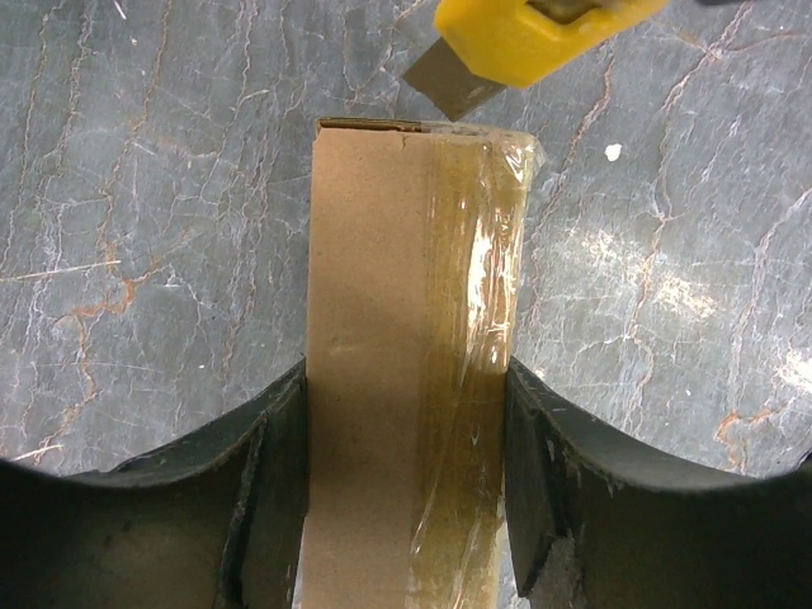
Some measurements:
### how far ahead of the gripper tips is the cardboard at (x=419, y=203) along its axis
around 1.4 centimeters

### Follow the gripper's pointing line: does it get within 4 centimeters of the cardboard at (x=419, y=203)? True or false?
false

